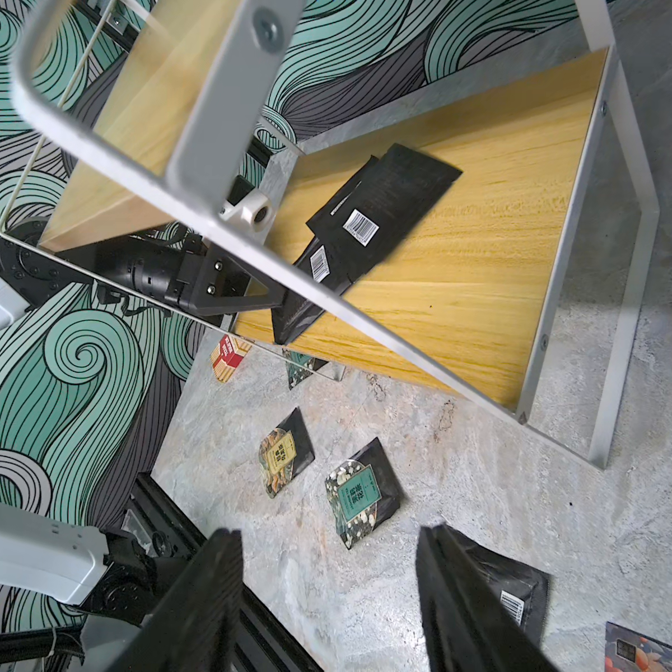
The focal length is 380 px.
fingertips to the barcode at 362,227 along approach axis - 22 centimeters
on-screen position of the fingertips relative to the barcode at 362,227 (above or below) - below
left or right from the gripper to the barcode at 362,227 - right
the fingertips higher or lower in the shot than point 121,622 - higher
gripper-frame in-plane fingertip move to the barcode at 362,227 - right by 3 centimeters / up by 3 centimeters
